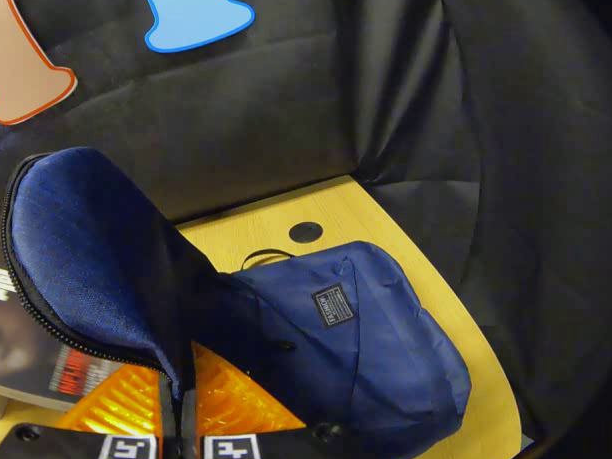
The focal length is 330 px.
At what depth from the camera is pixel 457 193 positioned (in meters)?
0.615

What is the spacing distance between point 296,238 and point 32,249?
0.410m

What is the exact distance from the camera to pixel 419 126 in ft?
1.812

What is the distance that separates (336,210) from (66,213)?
0.457 meters

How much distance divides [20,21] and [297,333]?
1.825ft

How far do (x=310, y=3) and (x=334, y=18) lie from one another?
0.148 ft

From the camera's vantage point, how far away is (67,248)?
8.3 centimetres

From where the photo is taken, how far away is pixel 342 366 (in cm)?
27.7

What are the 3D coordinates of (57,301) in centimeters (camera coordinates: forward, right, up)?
(7.5, -7.5, -2.8)

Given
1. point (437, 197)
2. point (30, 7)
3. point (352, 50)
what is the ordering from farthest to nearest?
1. point (437, 197)
2. point (352, 50)
3. point (30, 7)

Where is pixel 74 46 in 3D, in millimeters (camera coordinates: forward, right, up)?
(265, -270, 276)

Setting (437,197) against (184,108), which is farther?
(437,197)

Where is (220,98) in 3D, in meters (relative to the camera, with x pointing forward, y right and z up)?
(0.400, -0.107, 0.207)

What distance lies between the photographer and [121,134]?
0.374 m

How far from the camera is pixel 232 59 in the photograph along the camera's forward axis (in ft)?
1.211

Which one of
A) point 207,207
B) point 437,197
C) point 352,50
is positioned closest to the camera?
point 352,50

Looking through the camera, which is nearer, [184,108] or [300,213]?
[184,108]

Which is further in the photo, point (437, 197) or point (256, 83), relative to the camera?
point (437, 197)

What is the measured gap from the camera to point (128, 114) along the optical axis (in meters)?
0.360

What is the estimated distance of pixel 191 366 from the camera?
4.32 inches

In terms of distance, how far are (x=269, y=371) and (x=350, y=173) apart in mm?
435

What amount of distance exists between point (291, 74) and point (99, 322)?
444mm

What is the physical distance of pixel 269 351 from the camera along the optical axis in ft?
0.946
